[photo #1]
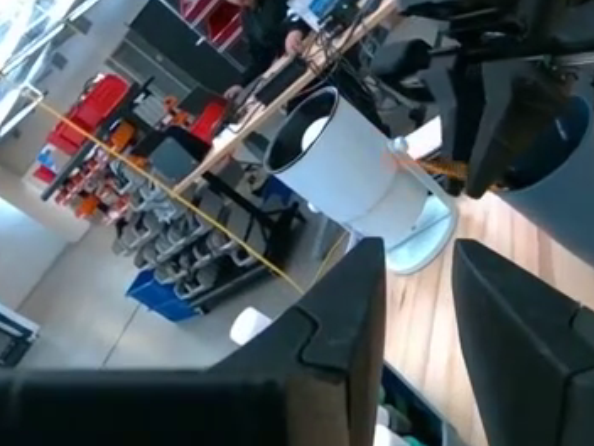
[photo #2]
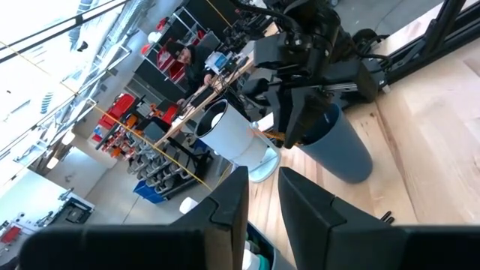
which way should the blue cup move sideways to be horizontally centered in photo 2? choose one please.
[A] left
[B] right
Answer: [A]
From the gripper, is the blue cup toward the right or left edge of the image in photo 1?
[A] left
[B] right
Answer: [B]
